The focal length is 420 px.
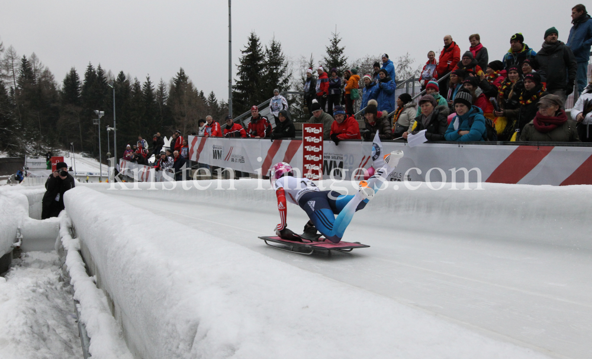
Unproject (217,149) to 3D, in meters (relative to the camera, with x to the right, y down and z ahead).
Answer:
(-2.08, -0.79, 11.27)

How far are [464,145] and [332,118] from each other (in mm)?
3315

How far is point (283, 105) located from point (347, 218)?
27.0 feet

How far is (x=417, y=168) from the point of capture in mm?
5973

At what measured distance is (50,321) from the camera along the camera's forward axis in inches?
107

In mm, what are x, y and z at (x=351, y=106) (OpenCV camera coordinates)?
(1429, -1852, 10828)

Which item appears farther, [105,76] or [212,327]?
[105,76]

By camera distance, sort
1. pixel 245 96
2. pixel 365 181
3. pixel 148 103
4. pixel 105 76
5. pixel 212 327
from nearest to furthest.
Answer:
pixel 212 327 → pixel 365 181 → pixel 245 96 → pixel 148 103 → pixel 105 76

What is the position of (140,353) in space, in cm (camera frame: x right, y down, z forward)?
(-64, 72, 175)

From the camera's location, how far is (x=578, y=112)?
5.18 m

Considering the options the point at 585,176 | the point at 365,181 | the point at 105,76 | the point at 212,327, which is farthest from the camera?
the point at 105,76

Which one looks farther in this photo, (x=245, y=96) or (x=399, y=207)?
(x=245, y=96)

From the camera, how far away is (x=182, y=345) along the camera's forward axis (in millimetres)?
1246

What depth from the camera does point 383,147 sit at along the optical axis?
641 cm

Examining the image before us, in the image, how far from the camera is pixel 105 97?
64.9 m

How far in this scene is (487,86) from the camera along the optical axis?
661cm

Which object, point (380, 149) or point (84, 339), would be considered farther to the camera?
point (380, 149)

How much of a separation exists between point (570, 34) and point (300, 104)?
1344 cm

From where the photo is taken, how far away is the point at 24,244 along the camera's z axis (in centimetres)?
478

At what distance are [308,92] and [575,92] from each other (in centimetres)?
625

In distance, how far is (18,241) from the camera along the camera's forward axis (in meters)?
4.62

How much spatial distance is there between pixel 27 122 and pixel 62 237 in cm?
5870

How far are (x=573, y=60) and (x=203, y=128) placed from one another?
9.73 m
